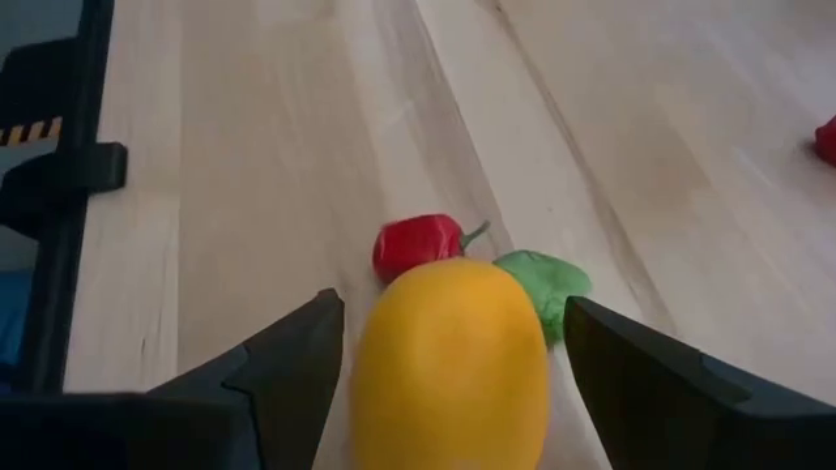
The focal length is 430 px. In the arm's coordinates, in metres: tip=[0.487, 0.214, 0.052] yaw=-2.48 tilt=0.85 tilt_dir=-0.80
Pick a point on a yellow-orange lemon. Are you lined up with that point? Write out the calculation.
Yellow-orange lemon: pixel (450, 359)
Spot straight below the gripper: (462, 308)
Error right in the image: about -0.003 m
Error up in the image: about -0.013 m
Image right, in the arm's axes = (cos(yaw), sin(yaw)) = (cos(-2.48), sin(-2.48)) = (-0.789, -0.614)
Image up, in the arm's axes = (-sin(yaw), cos(yaw)) = (0.614, -0.789)
Move = error right * image right + error up * image up = -0.003 * (-0.789, -0.614) + (-0.013) * (0.614, -0.789) = (-0.006, 0.012) m
Goal = tip + move = (0.487, 0.214) + (-0.006, 0.012) = (0.481, 0.226) m
Distance to move = sqrt((-0.006)^2 + 0.012^2) = 0.013 m
Lined up (within 0.02 m)? 0.013 < 0.02, so yes
